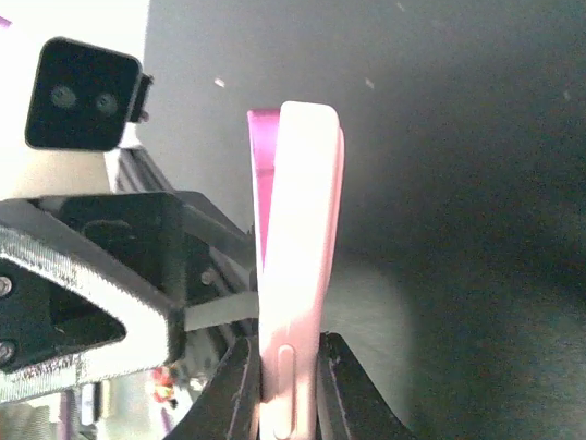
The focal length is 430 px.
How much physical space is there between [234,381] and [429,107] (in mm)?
119

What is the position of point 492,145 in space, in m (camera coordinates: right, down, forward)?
(0.061, -0.023, 0.132)

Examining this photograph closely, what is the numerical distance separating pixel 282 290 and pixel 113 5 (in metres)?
0.563

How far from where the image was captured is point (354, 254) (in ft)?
0.609

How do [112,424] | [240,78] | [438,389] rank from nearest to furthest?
[438,389] → [240,78] → [112,424]

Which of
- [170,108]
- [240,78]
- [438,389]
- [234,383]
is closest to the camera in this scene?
[234,383]

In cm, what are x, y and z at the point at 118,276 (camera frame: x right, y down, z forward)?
(-4.8, 1.5, 11.6)

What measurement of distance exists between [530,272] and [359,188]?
7.6 centimetres

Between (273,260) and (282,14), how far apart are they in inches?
7.63

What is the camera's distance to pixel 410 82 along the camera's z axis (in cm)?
15.7

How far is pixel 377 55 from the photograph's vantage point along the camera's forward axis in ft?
0.562

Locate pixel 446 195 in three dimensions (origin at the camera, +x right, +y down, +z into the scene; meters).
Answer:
(0.052, -0.008, 0.146)

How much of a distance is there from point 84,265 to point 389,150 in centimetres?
11.5

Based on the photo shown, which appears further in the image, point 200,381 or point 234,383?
point 200,381

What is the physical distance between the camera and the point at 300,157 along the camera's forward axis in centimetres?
7.6

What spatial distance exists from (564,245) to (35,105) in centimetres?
17.7

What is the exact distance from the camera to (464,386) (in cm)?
14.1

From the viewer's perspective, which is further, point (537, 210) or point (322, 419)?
point (537, 210)

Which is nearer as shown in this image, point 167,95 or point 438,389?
point 438,389

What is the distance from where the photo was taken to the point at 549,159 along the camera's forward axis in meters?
0.118

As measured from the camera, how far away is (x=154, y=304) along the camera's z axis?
111 mm

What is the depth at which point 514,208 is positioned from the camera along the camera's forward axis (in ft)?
0.414

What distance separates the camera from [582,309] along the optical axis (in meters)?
0.112
